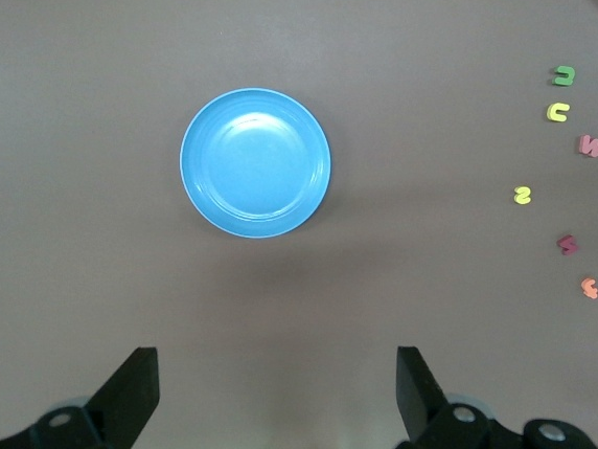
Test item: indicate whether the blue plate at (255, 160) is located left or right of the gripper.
My answer: left.
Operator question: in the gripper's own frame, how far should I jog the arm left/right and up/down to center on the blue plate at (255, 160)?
Shift 5.6 centimeters to the left and 8.4 centimeters up.
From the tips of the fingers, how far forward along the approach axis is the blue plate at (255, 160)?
About 39.0 centimeters.
